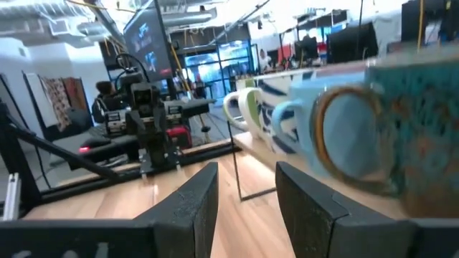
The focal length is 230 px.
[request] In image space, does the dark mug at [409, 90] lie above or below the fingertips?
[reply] above
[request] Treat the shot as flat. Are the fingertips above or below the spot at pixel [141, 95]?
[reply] below
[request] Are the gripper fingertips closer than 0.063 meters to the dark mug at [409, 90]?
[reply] no
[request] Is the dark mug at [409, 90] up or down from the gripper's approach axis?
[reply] up
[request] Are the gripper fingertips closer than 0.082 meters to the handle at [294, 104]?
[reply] no
